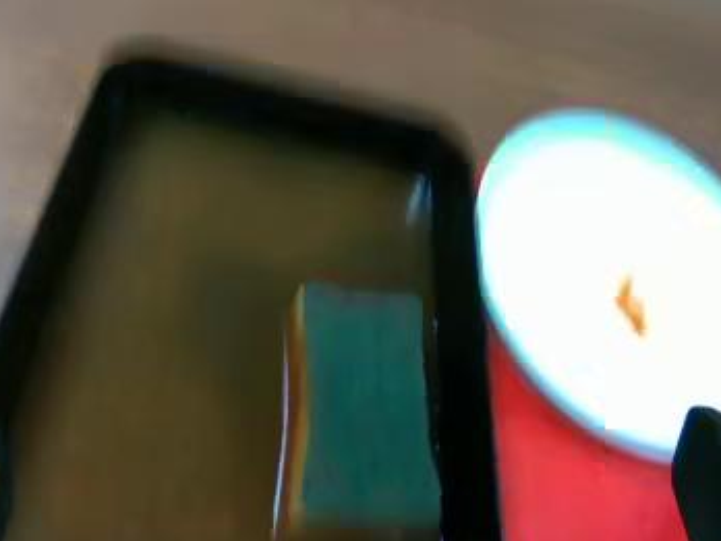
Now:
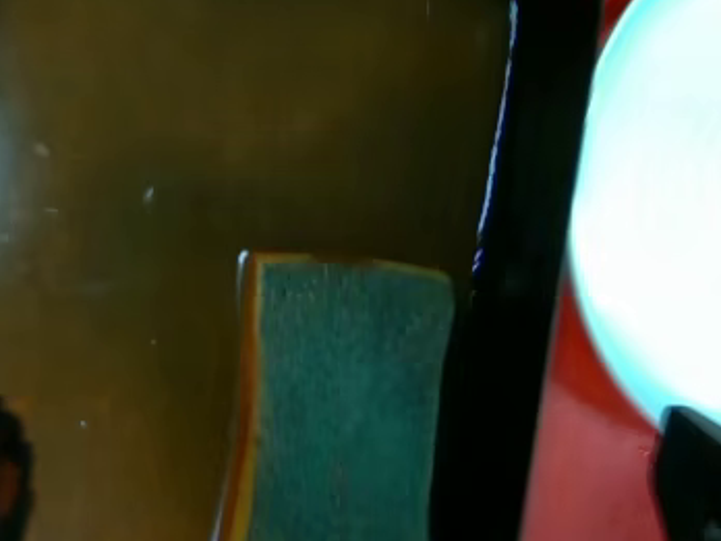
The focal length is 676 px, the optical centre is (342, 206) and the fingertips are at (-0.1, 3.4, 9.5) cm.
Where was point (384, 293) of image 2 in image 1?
[379, 301]
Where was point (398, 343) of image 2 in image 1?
[392, 329]
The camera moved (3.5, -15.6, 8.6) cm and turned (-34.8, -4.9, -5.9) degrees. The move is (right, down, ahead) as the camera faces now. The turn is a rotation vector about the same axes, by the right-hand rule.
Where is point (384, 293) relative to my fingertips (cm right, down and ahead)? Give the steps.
In image 1: (379, 301)
Lens distortion: small
Without the rotation = (379, 301) rotated by (34.8, 4.9, 5.9) degrees = (459, -129)
Disparity in y = -129 − 293 = -422 px
Pixels from centre = -129 − 206 = -335 px
Depth = (focal length × move down − pixels from centre × move ahead) ÷ disparity = (676 × (-15.6) − (-335) × 8.6) ÷ (-422) = (-10545.6 − (-2881)) ÷ (-422) = -7664.6 ÷ (-422) = 18.2 cm
Right of the camera = (x − centre x) × depth ÷ focal length = (384 − 342) × 18.2 ÷ 676 = 1.1 cm
Down from the camera = (y − centre y) × depth ÷ focal length = (293 − 206) × 18.2 ÷ 676 = 2.3 cm
Offset = (right, down, depth) − fingertips = (1.1, 2.3, 18.2) − (-0.1, 3.4, 9.5) = (1.2, -1.1, 8.7) cm
Between the fingers? no
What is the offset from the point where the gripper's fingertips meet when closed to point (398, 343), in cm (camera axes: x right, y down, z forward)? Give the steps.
In image 1: (392, 329)
Lens distortion: small
Without the rotation = (392, 329) rotated by (34.8, 4.9, 5.9) degrees = (468, -94)
Disparity in y = -94 − 343 = -437 px
Pixels from centre = -94 − 206 = -300 px
Depth = (focal length × move down − pixels from centre × move ahead) ÷ disparity = (676 × (-15.6) − (-300) × 8.6) ÷ (-437) = (-10545.6 − (-2580)) ÷ (-437) = -7965.6 ÷ (-437) = 18.2 cm
Right of the camera = (x − centre x) × depth ÷ focal length = (398 − 342) × 18.2 ÷ 676 = 1.5 cm
Down from the camera = (y − centre y) × depth ÷ focal length = (343 − 206) × 18.2 ÷ 676 = 3.7 cm
Offset = (right, down, depth) − fingertips = (1.5, 3.7, 18.2) − (-0.1, 3.4, 9.5) = (1.6, 0.3, 8.7) cm
Between the fingers? no
